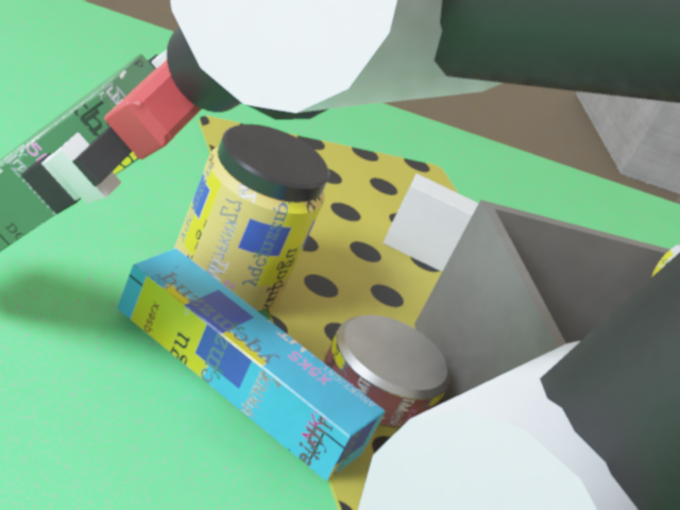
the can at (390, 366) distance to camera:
76 cm
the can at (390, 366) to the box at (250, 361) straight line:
11 cm
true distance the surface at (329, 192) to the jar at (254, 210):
26 cm
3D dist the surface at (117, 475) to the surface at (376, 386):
19 cm
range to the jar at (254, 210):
75 cm
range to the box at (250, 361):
70 cm
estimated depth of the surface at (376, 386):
74 cm
